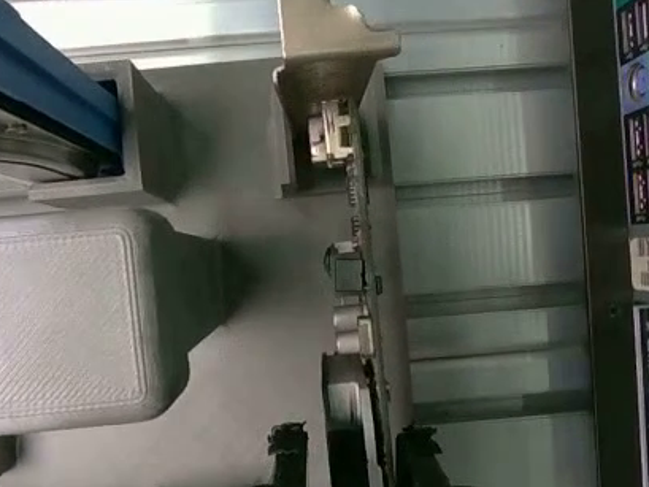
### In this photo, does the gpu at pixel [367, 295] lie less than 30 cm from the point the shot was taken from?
yes

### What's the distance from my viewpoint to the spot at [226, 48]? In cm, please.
about 22.6 cm

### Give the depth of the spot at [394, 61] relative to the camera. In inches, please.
about 8.9 in

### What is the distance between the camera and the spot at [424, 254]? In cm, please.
about 22.7 cm

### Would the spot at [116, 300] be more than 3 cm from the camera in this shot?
yes

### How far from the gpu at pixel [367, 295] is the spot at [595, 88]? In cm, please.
about 12.2 cm

